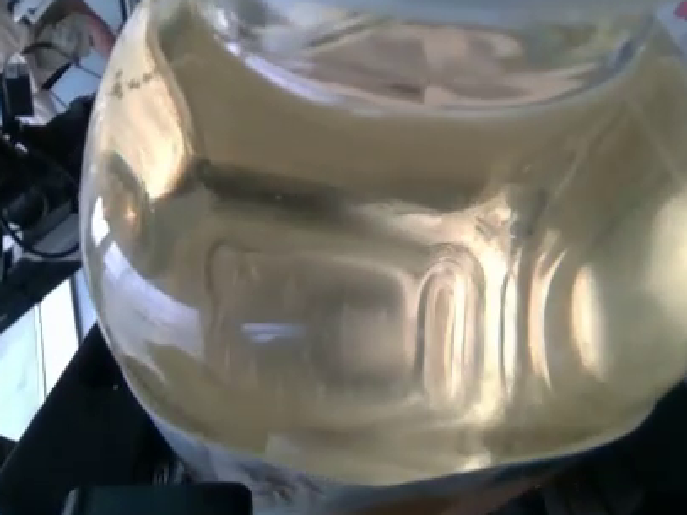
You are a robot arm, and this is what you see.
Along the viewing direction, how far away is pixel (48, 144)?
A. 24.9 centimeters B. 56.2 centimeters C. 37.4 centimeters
B
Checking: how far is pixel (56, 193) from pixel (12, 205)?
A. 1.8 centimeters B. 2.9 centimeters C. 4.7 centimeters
C
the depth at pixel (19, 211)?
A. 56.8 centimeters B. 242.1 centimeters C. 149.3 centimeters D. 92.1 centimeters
A
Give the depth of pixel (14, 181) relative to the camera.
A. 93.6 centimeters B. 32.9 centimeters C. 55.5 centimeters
C
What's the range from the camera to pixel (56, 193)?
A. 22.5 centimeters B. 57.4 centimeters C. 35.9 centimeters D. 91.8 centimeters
B
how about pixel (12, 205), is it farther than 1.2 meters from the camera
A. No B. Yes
A
